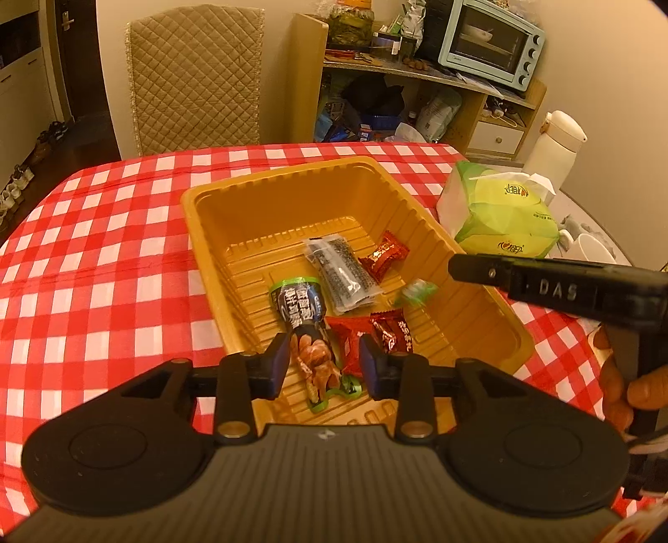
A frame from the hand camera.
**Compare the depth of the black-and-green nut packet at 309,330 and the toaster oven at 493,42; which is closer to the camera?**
The black-and-green nut packet

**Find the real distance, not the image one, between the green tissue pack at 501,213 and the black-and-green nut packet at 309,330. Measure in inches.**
9.4 inches

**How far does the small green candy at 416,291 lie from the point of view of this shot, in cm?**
27.3 centimeters

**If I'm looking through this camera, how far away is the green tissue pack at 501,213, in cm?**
30.0 centimeters

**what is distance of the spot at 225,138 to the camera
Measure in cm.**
95.4 centimeters

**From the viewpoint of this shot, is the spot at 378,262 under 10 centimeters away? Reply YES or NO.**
NO

